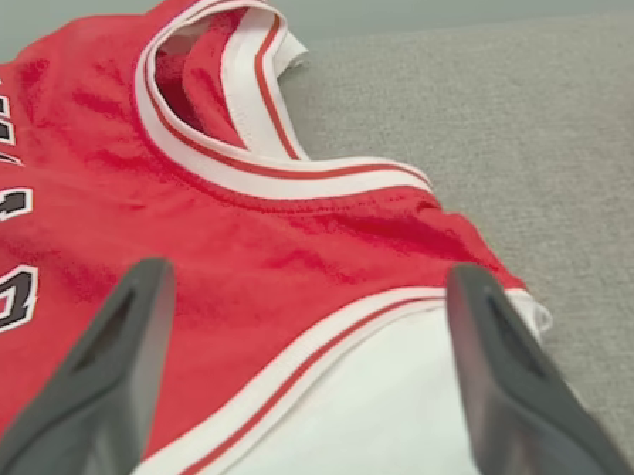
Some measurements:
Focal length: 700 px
From where the camera sits, does pixel (187, 98) lie nearer than pixel (311, 403)?
[A] Yes
[B] No
-> [B]
From where the camera sits, does pixel (522, 424) lie nearer than pixel (379, 81)?
[A] Yes
[B] No
-> [A]
From where the camera sits, does pixel (163, 216) lie nearer than pixel (108, 115)?
[A] Yes
[B] No
-> [A]
From this vantage point, how far off is pixel (61, 57)?
[A] 0.53 m
[B] 0.31 m
[C] 0.18 m
-> [B]
Distance of pixel (163, 216) relative to pixel (108, 115)?
[A] 0.28 m
[B] 0.06 m
[C] 0.17 m
[D] 0.10 m
-> [B]
